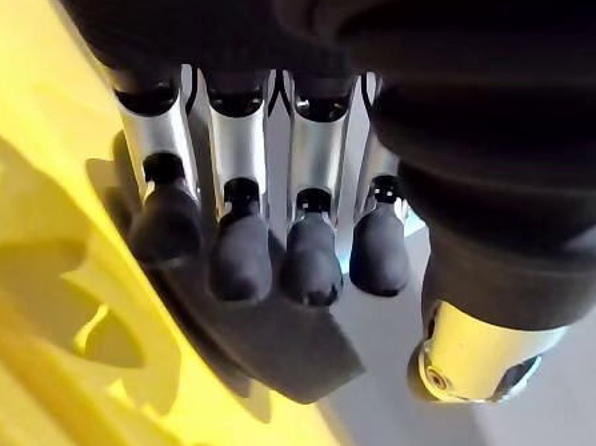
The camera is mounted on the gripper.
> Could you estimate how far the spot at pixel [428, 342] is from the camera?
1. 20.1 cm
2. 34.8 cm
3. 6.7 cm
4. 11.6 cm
4
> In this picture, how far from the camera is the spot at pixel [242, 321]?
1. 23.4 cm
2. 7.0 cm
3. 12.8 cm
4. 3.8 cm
3
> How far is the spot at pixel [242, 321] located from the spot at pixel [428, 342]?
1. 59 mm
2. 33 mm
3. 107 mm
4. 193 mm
1
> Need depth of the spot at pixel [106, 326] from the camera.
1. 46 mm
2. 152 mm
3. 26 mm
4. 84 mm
4
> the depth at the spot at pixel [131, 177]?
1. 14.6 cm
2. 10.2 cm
1
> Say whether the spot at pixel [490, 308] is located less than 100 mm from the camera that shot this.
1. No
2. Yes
2
